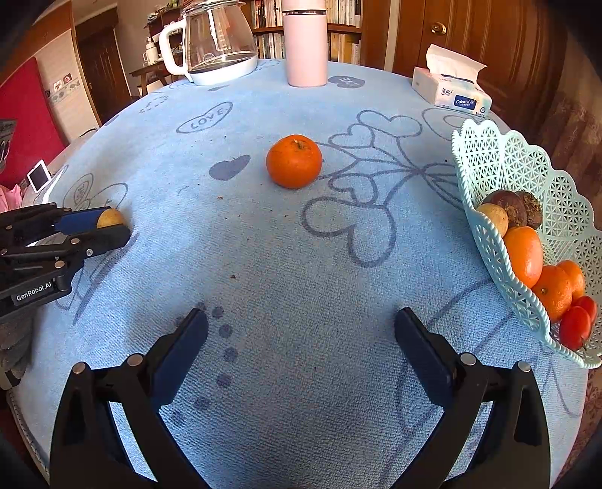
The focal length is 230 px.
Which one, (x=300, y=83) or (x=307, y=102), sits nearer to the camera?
(x=307, y=102)

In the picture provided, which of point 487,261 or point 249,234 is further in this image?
point 249,234

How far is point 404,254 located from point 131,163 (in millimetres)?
285

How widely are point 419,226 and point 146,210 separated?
207 mm

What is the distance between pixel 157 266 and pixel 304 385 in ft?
0.369

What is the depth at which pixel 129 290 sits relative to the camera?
118 mm

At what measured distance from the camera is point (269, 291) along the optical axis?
0.120 meters

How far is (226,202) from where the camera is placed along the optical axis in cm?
15.8

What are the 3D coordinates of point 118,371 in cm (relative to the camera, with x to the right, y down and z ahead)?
(-6.2, 4.3, 5.2)

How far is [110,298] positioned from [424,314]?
0.192 m

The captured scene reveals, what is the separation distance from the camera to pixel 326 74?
0.955ft

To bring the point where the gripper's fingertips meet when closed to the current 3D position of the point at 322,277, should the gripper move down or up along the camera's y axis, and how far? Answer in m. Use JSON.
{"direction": "up", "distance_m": 0.020}

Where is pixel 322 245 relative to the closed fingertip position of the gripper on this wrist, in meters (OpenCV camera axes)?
(0.013, -0.037, 0.005)

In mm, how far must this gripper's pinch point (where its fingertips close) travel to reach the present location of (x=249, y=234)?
56

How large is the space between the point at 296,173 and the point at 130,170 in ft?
0.635

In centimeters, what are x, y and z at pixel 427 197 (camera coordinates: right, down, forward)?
(9.9, -3.8, 15.4)

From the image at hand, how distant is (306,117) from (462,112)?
273mm

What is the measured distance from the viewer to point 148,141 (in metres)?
0.228

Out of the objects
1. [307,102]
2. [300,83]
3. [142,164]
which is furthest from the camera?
[300,83]

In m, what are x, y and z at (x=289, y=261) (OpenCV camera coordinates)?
(-0.005, 0.008, 0.129)

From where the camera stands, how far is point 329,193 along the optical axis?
158 mm

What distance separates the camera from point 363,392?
88mm

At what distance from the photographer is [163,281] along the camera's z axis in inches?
4.85

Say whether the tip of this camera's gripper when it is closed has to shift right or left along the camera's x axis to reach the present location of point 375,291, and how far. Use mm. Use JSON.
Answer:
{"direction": "right", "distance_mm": 40}

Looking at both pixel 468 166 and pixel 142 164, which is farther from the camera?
pixel 142 164

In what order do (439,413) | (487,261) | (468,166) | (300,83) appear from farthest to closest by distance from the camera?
1. (300,83)
2. (468,166)
3. (487,261)
4. (439,413)

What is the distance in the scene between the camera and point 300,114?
0.230m
